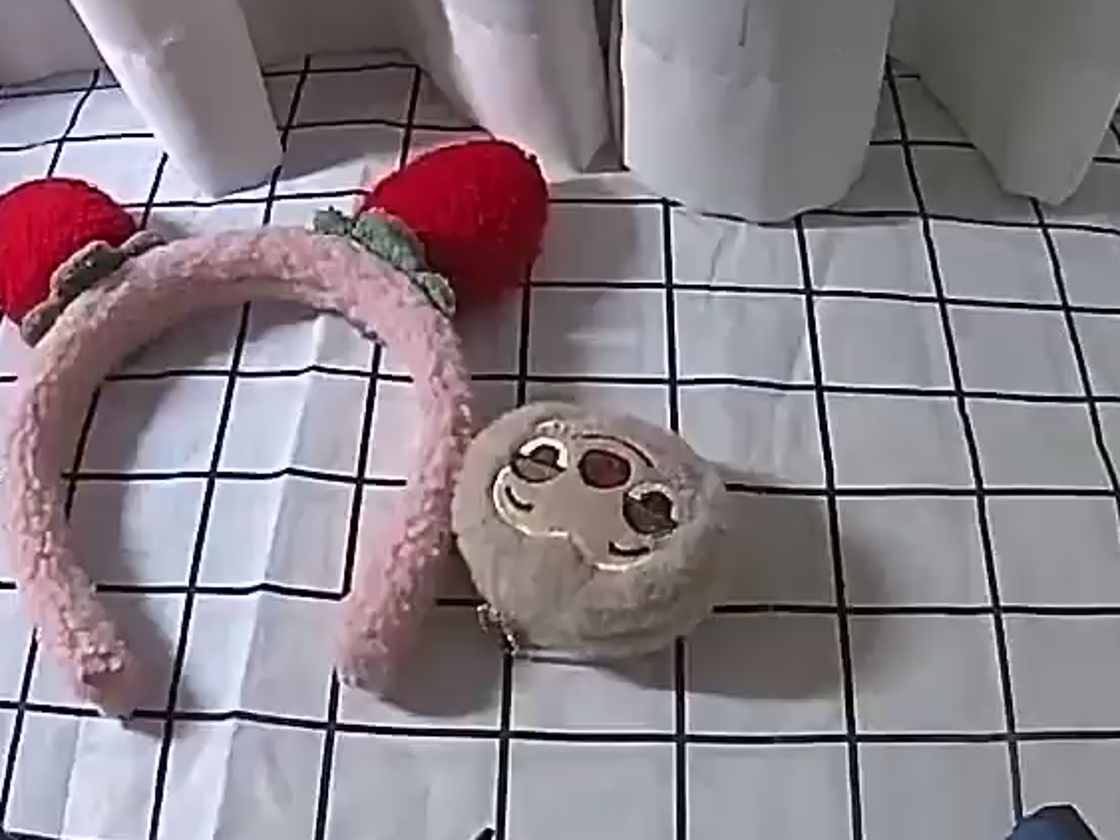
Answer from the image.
> Trimming the picture strip by strip from its bottom, does the fluffy pink headband survive longer than the beige plush pouch?
yes
> If the photo is cropped starting at the upper edge, would the beige plush pouch be removed before the fluffy pink headband?
no
